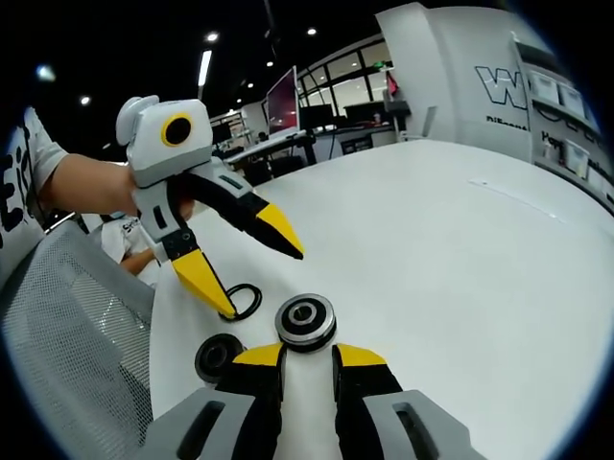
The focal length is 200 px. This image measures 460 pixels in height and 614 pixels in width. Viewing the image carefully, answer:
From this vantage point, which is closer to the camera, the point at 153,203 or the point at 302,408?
the point at 302,408

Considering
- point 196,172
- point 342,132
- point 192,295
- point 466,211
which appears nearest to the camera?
point 196,172

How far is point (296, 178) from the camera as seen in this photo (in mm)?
521

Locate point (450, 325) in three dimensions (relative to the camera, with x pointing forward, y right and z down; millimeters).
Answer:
(112, 101, 58)

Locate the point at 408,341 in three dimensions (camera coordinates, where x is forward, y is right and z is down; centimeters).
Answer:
(11.4, 6.6, 6.5)

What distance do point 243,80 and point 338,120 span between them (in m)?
2.492

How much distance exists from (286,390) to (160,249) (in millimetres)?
122

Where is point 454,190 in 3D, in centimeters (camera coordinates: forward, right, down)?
(28.9, 26.1, -9.7)

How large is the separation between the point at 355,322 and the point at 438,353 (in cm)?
6.6

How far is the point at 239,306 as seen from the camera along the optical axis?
176 millimetres

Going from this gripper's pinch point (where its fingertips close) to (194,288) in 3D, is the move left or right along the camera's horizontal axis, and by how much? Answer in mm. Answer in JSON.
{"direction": "left", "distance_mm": 72}

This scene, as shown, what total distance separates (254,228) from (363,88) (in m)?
3.729

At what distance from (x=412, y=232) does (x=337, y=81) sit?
412.8 cm

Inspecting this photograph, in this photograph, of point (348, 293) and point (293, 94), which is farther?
point (293, 94)

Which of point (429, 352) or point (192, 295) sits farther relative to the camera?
point (192, 295)

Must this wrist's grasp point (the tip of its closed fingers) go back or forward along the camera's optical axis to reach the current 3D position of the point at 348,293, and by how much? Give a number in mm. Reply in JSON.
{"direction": "forward", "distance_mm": 38}

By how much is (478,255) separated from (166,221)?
0.278m

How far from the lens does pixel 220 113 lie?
3.907m

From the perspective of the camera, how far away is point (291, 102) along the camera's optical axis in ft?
1.769

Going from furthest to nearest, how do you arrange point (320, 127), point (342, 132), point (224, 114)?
1. point (224, 114)
2. point (320, 127)
3. point (342, 132)

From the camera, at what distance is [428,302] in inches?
5.28

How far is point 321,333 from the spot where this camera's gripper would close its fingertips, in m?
0.010

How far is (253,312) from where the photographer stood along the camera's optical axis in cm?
16.7

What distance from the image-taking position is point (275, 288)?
0.613 feet

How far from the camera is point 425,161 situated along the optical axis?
0.467 m

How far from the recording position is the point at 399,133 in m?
1.896

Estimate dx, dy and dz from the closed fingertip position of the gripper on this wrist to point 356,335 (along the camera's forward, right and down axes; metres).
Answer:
(0.004, 0.029, 0.002)
